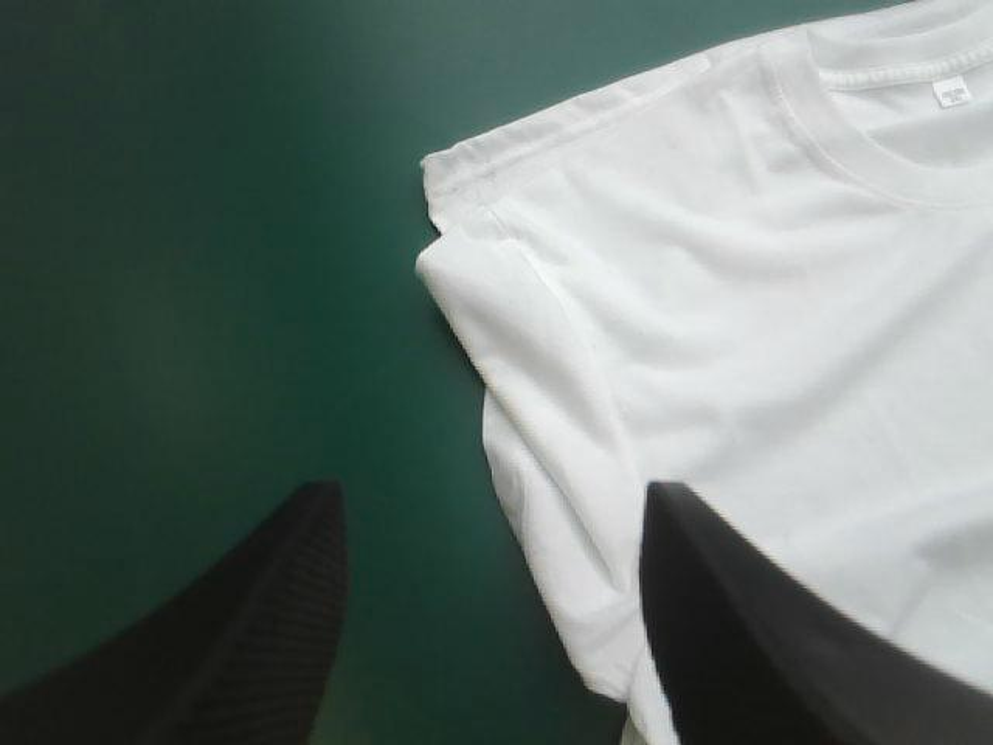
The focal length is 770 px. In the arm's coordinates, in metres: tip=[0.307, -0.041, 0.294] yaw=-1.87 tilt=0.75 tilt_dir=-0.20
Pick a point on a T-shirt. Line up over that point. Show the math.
T-shirt: pixel (708, 275)
Spot straight below the gripper: (545, 600)
Error right in the image ≈ 0.085 m
Error up in the image ≈ 0.145 m
Image right, in the arm's axes = (cos(yaw), sin(yaw)) = (cos(-1.87), sin(-1.87)) = (-0.295, -0.956)
Image up, in the arm's axes = (-sin(yaw), cos(yaw)) = (0.956, -0.295)
Move = error right × image right + error up × image up = 0.085 × (-0.295, -0.956) + 0.145 × (0.956, -0.295) = (0.114, -0.124) m
Goal = tip + move = (0.307, -0.041) + (0.114, -0.124) = (0.421, -0.165) m
Distance to move = √(0.114² + (-0.124)²) = 0.168 m
Lined up before moving (within 0.02 m)? 0.168 ≥ 0.02, so no
